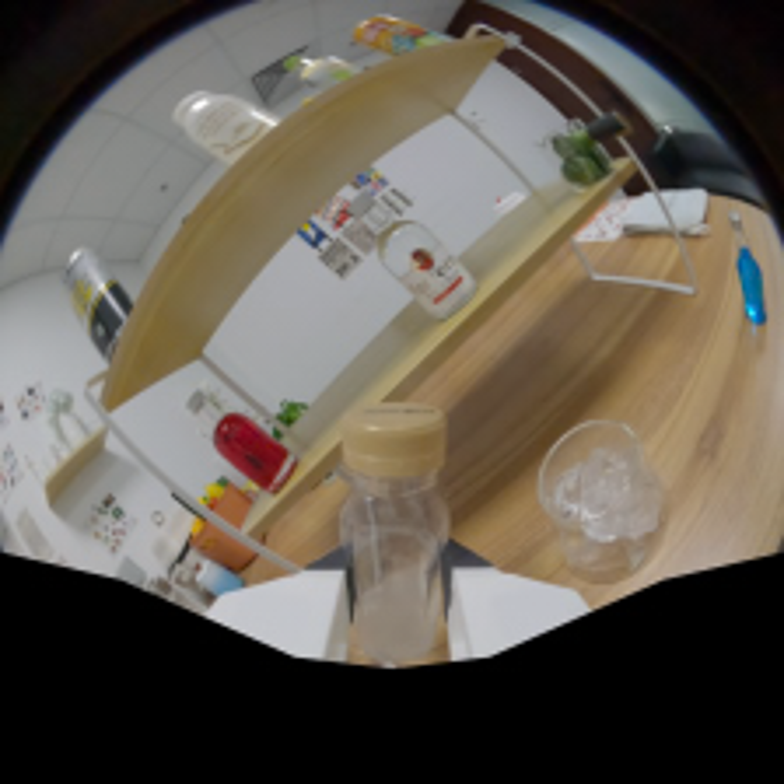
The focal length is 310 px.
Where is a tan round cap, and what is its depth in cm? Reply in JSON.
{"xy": [379, 439], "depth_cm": 8.5}
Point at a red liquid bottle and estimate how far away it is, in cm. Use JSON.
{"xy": [239, 439], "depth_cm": 20.2}
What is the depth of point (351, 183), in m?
1.64
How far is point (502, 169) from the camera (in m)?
1.66
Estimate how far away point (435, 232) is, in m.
1.81
